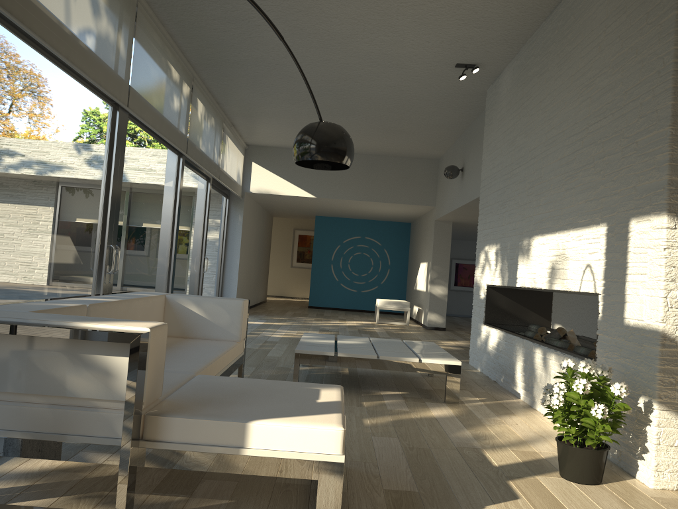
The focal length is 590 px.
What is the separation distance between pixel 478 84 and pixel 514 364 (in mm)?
3158

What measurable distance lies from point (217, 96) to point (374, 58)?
2.61 meters

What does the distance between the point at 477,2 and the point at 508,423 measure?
3121 mm

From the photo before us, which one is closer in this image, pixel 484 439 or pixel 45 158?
pixel 484 439

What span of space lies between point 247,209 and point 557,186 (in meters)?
7.54

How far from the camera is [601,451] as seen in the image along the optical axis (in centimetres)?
269

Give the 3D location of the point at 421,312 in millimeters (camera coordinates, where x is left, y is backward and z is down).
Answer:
(-1583, -11273, 1258)

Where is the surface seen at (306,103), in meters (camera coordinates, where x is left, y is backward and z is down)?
(0.43, -7.66, -1.87)

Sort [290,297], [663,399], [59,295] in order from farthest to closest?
1. [290,297]
2. [59,295]
3. [663,399]

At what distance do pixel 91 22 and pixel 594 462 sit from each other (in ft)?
13.2

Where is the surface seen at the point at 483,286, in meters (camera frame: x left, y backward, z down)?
(-1.49, -6.09, 0.41)

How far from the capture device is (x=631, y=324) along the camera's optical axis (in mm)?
3018

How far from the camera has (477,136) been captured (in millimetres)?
7591

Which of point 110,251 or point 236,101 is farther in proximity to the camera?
point 236,101

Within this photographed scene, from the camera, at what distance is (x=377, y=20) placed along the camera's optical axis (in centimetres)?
501

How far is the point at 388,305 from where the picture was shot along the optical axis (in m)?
11.0

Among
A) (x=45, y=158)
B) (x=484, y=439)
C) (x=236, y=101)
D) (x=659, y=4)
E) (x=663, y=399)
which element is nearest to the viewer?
(x=663, y=399)

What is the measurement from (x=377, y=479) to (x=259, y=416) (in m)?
0.81

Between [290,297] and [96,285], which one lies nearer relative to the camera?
[96,285]

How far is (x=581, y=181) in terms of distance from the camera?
3.78 metres

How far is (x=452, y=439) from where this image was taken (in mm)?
3321

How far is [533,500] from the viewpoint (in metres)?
2.46

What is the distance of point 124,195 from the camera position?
16.5ft
